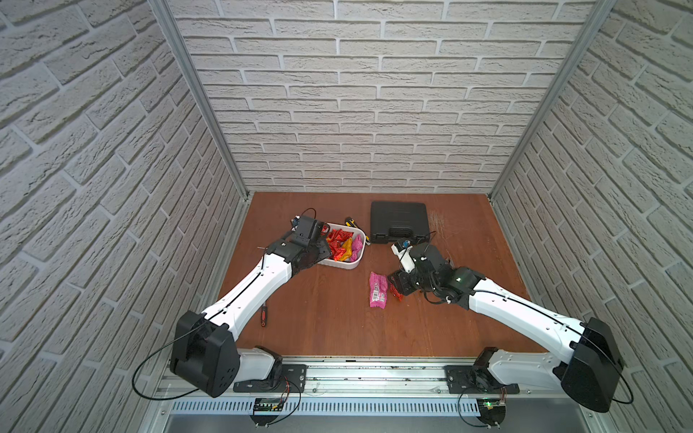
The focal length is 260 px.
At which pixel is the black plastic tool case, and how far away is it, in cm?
(391, 221), 107.6 cm
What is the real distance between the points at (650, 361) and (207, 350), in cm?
93.2
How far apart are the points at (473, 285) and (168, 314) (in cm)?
84.4
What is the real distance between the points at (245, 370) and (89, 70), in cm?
68.5
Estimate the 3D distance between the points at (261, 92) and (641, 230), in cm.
113.8
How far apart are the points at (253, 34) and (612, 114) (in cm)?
101.5
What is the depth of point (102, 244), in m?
0.561
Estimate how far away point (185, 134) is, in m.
0.838
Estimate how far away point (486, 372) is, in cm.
65.0
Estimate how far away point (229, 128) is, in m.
1.017
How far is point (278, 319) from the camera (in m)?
0.873
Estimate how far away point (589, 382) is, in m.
0.405
